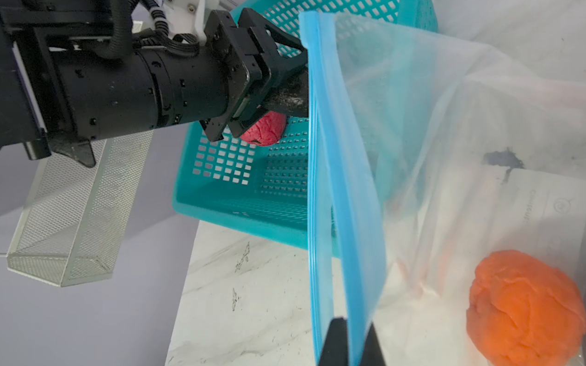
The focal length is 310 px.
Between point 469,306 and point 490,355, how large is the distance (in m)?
0.03

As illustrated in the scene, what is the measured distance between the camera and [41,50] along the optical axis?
7.59 inches

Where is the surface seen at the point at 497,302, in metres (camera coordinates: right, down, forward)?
(0.129, 0.071, 0.183)

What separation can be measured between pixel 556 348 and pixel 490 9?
0.26 m

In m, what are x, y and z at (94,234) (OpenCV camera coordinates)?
(-0.241, 0.057, 0.445)

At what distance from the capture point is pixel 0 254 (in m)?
0.51

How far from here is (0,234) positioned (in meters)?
0.51

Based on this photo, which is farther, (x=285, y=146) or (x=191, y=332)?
(x=191, y=332)

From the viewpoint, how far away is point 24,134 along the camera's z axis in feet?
0.61

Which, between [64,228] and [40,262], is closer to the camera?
[40,262]

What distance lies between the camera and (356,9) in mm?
324

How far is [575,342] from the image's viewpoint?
0.545 feet

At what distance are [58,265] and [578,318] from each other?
571 mm

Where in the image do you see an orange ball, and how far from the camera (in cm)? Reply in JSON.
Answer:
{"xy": [527, 314], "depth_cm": 17.2}

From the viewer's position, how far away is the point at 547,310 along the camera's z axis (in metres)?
0.17

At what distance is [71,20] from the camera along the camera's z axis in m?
0.20

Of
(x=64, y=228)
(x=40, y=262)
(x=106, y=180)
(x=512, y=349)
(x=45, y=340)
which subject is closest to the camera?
(x=512, y=349)

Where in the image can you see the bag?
(486, 102)

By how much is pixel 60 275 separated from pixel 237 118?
0.32 m

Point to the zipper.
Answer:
(326, 155)
